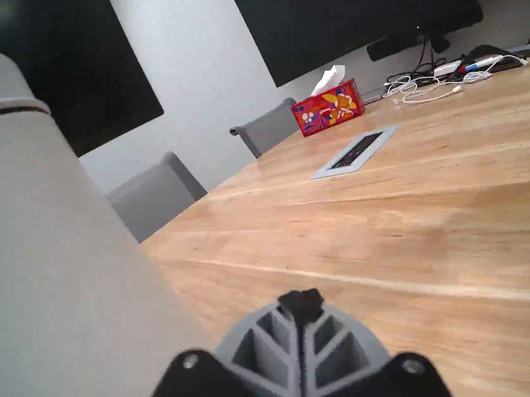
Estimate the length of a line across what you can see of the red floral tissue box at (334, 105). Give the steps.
True size ≈ 23.1 cm
Edges: (297, 122), (358, 96)
Apparent size = √((358 − 297)² + (122 − 96)²) = 66 px
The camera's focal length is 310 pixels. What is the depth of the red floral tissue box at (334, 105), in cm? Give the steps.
Distance from the camera = focal length × true size ÷ apparent size = 310 × 23.1 ÷ 66 = 108.5 cm
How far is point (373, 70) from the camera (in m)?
1.393
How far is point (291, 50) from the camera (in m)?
1.461
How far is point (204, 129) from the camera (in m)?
2.471
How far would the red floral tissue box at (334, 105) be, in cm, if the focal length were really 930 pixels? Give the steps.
Distance from the camera = focal length × true size ÷ apparent size = 930 × 23.1 ÷ 66 = 325.5 cm
